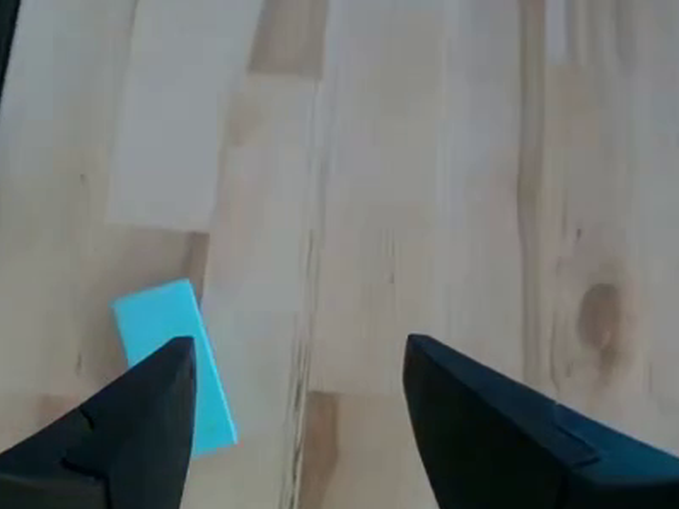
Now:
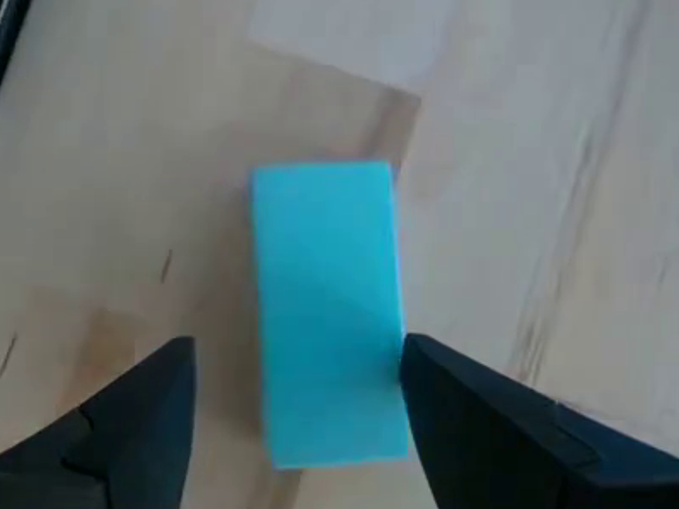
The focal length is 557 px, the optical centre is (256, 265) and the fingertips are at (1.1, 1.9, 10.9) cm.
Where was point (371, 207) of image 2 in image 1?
[183, 311]
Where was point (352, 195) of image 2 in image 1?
[171, 306]
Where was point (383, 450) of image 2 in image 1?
[223, 437]
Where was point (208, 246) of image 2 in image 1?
[99, 348]
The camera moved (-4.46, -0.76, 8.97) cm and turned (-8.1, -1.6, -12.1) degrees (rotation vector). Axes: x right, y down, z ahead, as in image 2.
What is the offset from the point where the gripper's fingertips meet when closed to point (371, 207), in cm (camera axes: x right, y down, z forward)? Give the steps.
Match in image 1: (183, 311)
Lens distortion: small
With the camera's turn undone = (183, 311) rotated by (8.1, 1.6, 12.1) degrees = (199, 218)
Disparity in x = 199 - 371 = -172 px
Pixels from centre = 199 - 256 = -57 px
Depth = (focal length × move right - pixels from centre × move ahead) / disparity = (557 × (-4.46) - (-57) × 8.97) / (-172) = (-2484.22 - (-511.29)) / (-172) = -1972.93 / (-172) = 11.5 cm
Right of the camera = (x - centre x) × depth / focal length = (371 - 256) × 11.5 / 557 = 2.4 cm
Down from the camera = (y - centre y) × depth / focal length = (207 - 265) × 11.5 / 557 = -1.2 cm
Offset = (right, down, depth) - fingertips = (2.4, -1.2, 11.5) - (1.1, 1.9, 10.9) = (1.3, -3.1, 0.6) cm
Between the fingers? no
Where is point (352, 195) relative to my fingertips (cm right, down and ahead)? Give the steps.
Match in image 1: (171, 306)
Lens distortion: small
With the camera's turn undone = (171, 306) rotated by (8.1, 1.6, 12.1) degrees = (188, 211)
Disparity in x = 188 - 352 = -164 px
Pixels from centre = 188 - 256 = -68 px
Depth = (focal length × move right - pixels from centre × move ahead) / disparity = (557 × (-4.46) - (-68) × 8.97) / (-164) = (-2484.22 - (-609.96)) / (-164) = -1874.26 / (-164) = 11.4 cm
Right of the camera = (x - centre x) × depth / focal length = (352 - 256) × 11.4 / 557 = 2.0 cm
Down from the camera = (y - centre y) × depth / focal length = (195 - 265) × 11.4 / 557 = -1.4 cm
Offset = (right, down, depth) - fingertips = (2.0, -1.4, 11.4) - (1.1, 1.9, 10.9) = (0.9, -3.3, 0.5) cm
Between the fingers? no
